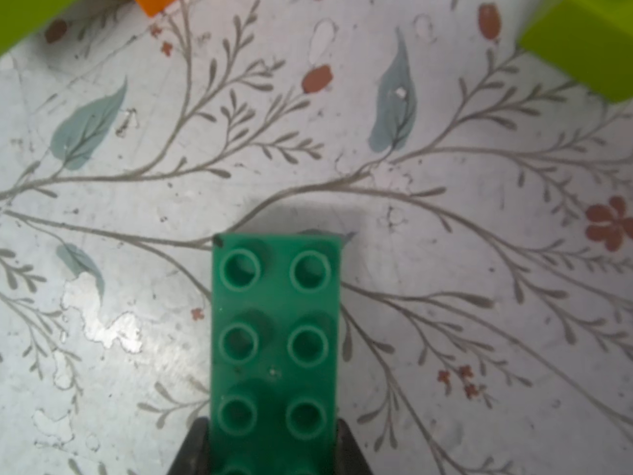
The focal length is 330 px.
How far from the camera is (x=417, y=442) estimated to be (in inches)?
4.09

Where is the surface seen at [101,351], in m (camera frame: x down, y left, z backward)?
(0.035, 0.071, -0.098)

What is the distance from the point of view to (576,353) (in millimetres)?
106

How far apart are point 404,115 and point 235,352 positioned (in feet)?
0.259

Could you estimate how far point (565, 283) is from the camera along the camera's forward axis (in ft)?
0.347

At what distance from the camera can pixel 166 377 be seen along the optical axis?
99mm

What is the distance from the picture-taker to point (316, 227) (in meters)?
0.101

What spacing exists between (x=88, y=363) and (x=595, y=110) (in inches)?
6.64

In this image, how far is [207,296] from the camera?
100 millimetres

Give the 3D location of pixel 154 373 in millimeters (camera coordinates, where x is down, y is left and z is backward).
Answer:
(41, 53, -99)

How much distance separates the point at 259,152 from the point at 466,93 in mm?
62

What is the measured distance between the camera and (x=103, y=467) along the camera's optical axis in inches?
3.85

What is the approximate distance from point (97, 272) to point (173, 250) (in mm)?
26

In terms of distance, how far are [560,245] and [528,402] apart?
44 mm

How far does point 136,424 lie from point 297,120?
0.343ft

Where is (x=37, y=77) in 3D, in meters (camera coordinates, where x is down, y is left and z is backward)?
(-0.048, 0.090, -0.096)

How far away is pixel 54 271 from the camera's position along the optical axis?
9.7 cm

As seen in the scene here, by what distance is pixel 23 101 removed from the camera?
0.096 m
